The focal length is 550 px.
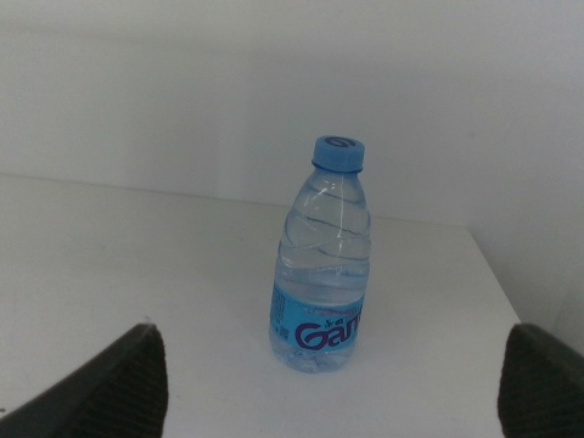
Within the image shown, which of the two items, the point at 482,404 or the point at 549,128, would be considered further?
the point at 549,128

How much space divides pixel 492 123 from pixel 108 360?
0.57m

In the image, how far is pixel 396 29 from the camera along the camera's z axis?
560 mm

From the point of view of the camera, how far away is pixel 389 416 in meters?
0.36

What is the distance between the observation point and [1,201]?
581 mm

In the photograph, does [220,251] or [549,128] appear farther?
[549,128]

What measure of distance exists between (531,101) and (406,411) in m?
0.38

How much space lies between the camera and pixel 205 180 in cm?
63.7

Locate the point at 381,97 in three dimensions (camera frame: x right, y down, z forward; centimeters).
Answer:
(9.6, -13.0, 59.0)

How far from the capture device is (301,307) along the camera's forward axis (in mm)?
362

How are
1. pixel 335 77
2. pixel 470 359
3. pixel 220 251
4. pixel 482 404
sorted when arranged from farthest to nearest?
pixel 335 77
pixel 220 251
pixel 470 359
pixel 482 404

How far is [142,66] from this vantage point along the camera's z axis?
1.912 ft

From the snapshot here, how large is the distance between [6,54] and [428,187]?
0.48 meters

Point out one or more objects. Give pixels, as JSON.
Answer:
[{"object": "water bottle", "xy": [324, 263]}]

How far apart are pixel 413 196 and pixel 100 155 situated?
361 millimetres

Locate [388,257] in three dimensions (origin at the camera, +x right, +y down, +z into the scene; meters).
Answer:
(0.101, 0.040, 0.573)

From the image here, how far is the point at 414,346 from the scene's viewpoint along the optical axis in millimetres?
438

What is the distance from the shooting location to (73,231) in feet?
1.78
